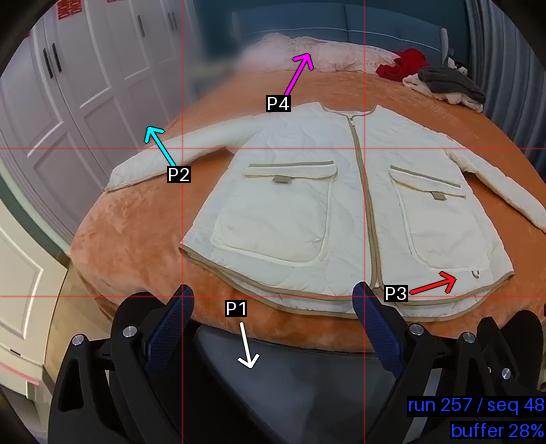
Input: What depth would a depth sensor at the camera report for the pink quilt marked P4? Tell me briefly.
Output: 103.5 cm or so.
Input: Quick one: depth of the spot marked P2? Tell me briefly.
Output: 120.3 cm, roughly.
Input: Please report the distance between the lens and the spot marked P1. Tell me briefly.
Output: 21.9 cm or so.
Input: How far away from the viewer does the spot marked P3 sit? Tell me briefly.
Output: 19.0 cm, roughly.
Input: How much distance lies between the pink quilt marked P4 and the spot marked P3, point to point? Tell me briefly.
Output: About 147.8 cm apart.
